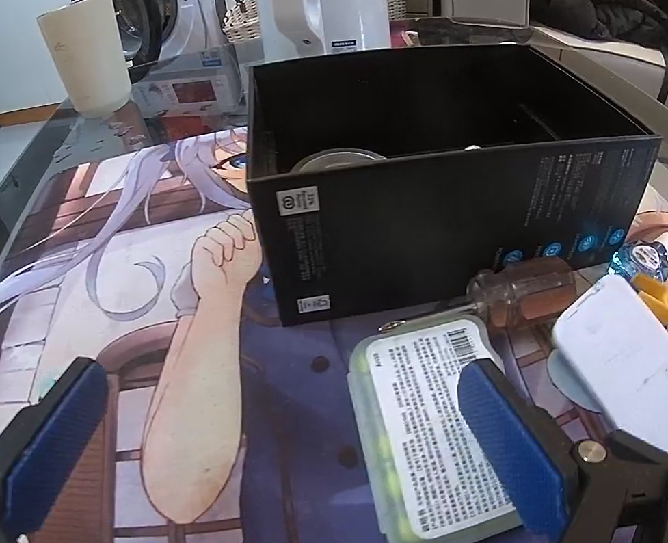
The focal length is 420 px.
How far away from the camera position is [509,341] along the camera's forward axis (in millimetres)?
163

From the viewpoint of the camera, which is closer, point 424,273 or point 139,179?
point 424,273

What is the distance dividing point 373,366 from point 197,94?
35.2cm

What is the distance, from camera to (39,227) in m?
0.239

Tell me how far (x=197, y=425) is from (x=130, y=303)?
78mm

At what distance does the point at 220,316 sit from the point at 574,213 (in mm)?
161

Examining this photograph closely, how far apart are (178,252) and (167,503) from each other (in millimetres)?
132

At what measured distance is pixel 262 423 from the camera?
14.6 centimetres

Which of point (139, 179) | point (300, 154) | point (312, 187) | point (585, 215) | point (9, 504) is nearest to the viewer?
point (9, 504)

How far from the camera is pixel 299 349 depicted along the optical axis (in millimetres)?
169

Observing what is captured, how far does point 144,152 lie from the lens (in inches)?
11.65

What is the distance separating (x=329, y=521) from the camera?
0.120 m

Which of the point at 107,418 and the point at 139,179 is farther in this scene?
the point at 139,179

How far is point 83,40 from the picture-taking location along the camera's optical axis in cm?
30.8

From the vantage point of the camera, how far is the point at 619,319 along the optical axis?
0.436ft

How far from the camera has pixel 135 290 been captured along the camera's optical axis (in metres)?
0.196

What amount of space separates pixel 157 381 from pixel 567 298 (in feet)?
0.558

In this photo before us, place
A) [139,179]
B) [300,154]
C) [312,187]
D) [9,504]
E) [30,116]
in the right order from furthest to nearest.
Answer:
[30,116] → [139,179] → [300,154] → [312,187] → [9,504]

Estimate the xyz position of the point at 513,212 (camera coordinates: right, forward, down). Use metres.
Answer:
(0.069, 0.149, -0.021)

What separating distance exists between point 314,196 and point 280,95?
114 mm

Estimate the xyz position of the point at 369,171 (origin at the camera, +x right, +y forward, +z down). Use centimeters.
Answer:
(1.1, 12.7, -3.1)

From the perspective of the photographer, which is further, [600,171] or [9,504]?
[600,171]

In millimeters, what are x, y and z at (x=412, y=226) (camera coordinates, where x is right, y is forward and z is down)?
(28, 146, -16)
